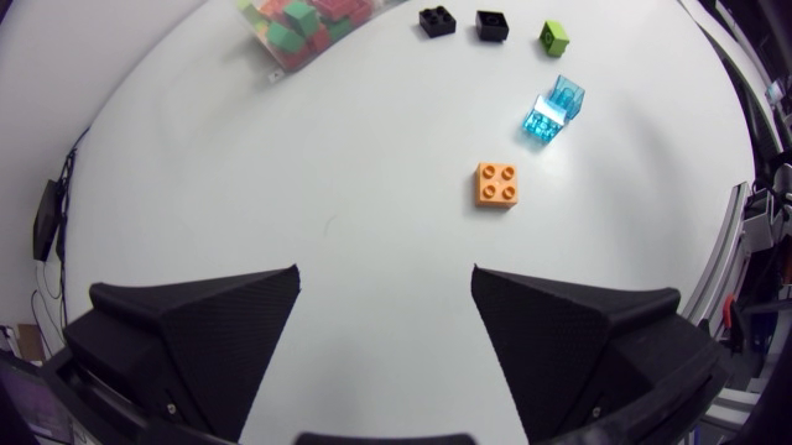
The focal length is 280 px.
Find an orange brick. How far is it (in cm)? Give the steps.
Position in the image: (498, 186)
Endpoints: (496, 163), (496, 207)
Size in the image = 207 − 163 = 44 px
Actual size ≈ 3.4 cm
Distance from the camera = focal length × actual size / size in the image = 280 × 3.4 / 44 = 21.6 cm
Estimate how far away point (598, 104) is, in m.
0.228
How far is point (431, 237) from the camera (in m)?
0.221
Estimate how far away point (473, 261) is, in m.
0.212
